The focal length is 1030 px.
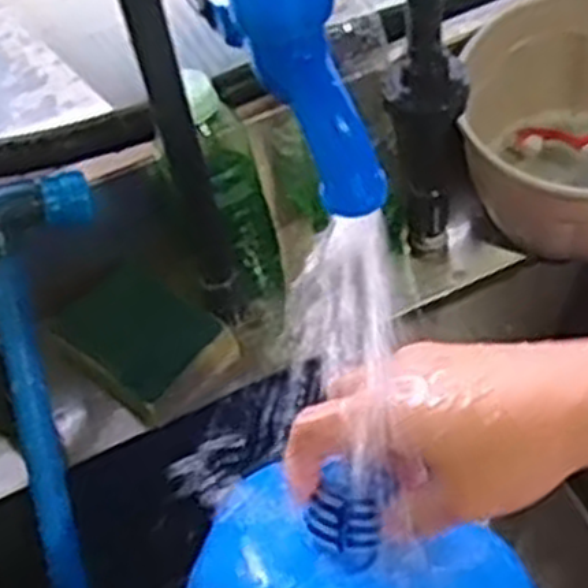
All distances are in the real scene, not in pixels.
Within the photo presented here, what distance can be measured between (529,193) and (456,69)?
0.289 feet

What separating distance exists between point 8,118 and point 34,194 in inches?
6.48

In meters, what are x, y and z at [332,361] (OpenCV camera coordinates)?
(0.015, 0.026, 0.394)

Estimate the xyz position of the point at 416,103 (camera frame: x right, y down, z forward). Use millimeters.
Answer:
(72, -111, 601)

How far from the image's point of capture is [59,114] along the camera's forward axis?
786 millimetres

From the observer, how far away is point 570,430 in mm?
348

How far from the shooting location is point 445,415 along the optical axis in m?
0.364

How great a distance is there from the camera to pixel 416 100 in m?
0.601

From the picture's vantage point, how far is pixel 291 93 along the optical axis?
304 millimetres

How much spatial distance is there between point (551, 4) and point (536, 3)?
0.010 m

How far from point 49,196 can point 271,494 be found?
25.8cm

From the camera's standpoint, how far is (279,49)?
297 millimetres

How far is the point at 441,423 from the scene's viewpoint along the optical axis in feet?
1.192

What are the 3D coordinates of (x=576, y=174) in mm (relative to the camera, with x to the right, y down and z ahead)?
(193, -82, 694)

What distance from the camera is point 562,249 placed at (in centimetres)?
66.4

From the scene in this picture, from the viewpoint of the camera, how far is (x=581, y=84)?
2.389ft
